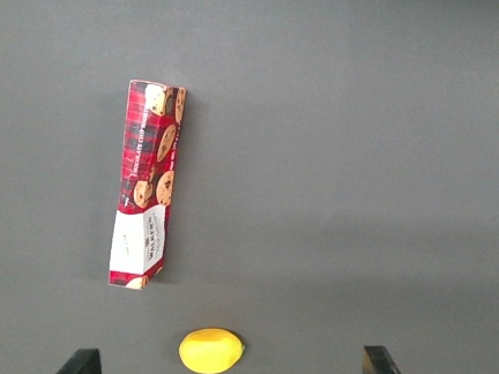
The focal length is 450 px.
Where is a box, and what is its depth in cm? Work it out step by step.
Location: (155, 110)
Endpoints: (131, 288), (158, 83)
Span in the image = √((158 - 131)² + (288 - 83)²) = 207 px
Actual span ≈ 22.7 cm
Distance = focal length × actual span / span in the image = 450 × 22.7 / 207 = 49.3 cm
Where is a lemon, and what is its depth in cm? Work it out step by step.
Location: (208, 350)
Endpoints: (179, 350), (243, 350)
Span in the image = 243 - 179 = 64 px
Actual span ≈ 8.2 cm
Distance = focal length × actual span / span in the image = 450 × 8.2 / 64 = 57.7 cm
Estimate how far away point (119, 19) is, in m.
0.519
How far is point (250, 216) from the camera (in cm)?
57.3
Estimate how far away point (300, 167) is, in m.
0.561
